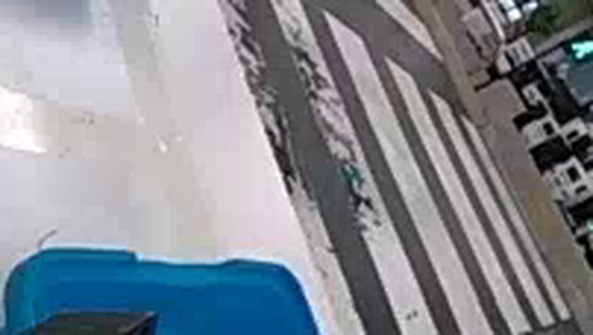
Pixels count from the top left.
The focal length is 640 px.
How far would I have to move to get from the surface at (180,145) to the surface at (529,318) in a straight line?
[A] 261.4 centimetres
[B] 777.3 centimetres
[C] 151.6 centimetres
[D] 450.7 centimetres
=> D
depth from camera for the surface at (36,180)
[A] 28.5 centimetres
[B] 11.3 centimetres
[C] 45.2 centimetres
[D] 17.9 centimetres
=> C
Depth estimate for the surface at (477,1), please.
[A] 779.3 centimetres
[B] 122.4 centimetres
[C] 420.5 centimetres
[D] 226.9 centimetres
=> A
